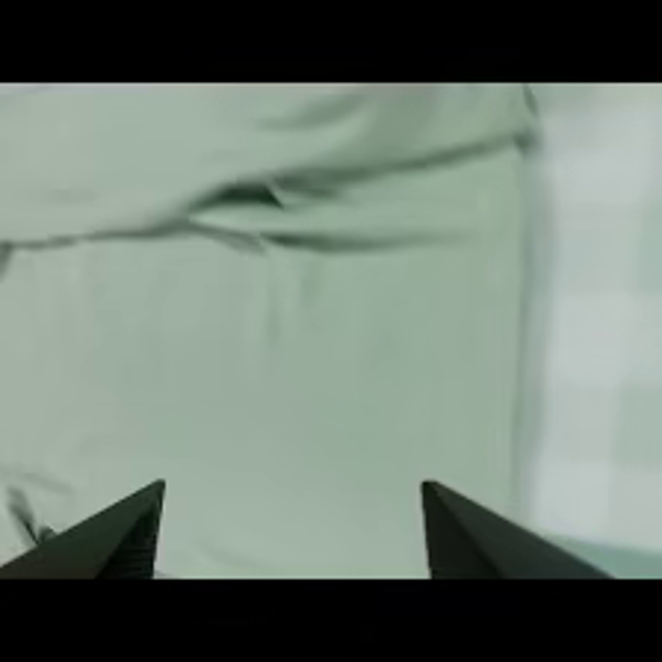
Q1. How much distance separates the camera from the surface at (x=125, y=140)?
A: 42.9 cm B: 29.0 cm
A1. A

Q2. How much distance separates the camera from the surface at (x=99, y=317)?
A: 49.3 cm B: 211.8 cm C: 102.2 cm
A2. A

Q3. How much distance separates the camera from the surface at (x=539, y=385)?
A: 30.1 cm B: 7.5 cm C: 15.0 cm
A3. A

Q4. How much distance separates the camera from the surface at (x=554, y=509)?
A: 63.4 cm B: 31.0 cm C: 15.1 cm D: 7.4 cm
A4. B

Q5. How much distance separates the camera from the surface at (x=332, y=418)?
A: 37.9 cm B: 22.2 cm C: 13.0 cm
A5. A

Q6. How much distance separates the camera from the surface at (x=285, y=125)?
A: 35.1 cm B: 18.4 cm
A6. A

